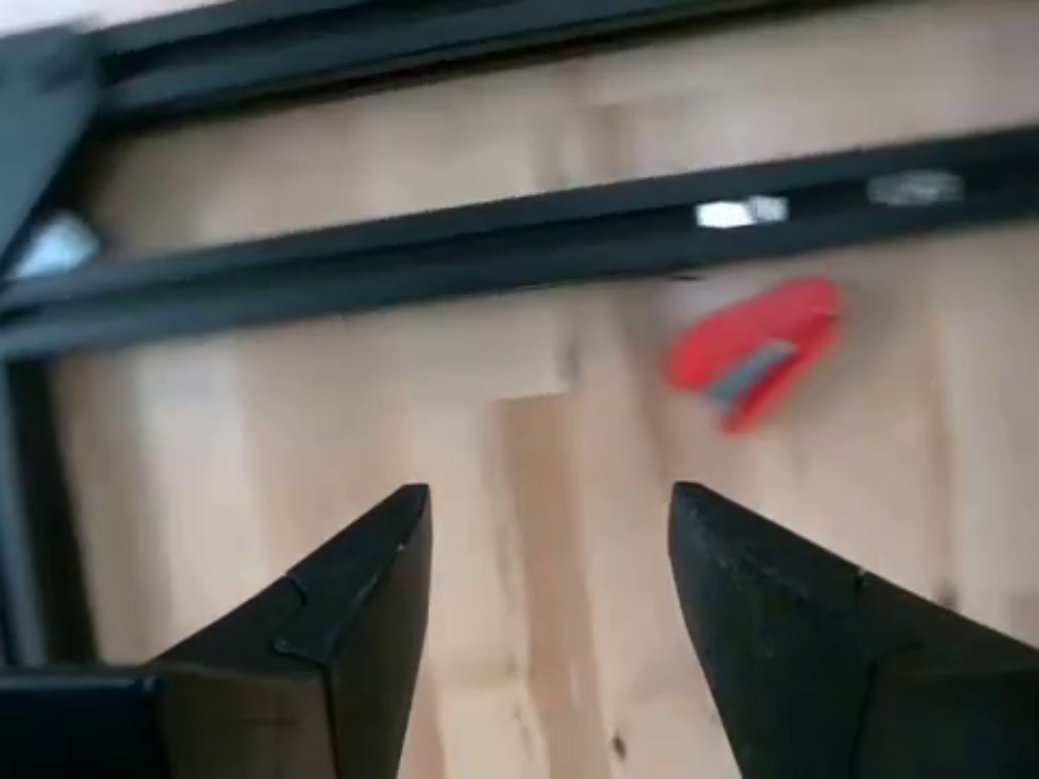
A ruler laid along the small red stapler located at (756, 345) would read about 1.4 in.
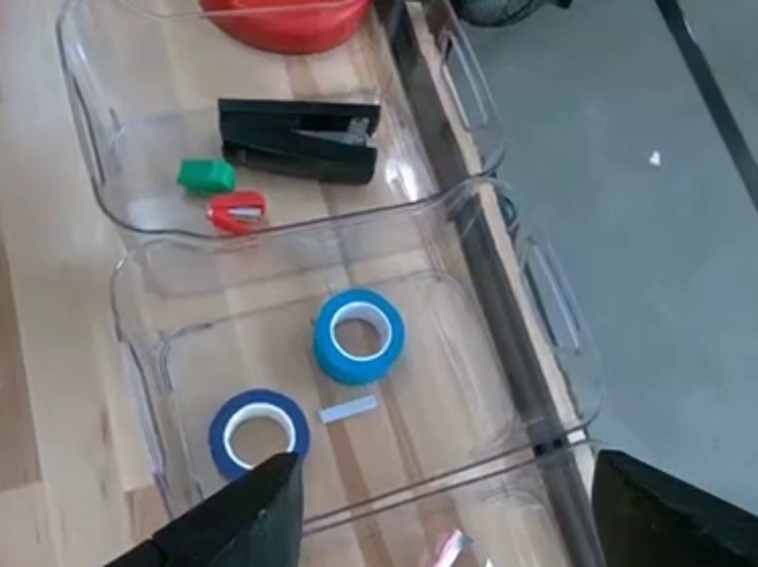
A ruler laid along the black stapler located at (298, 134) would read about 4.3 in.
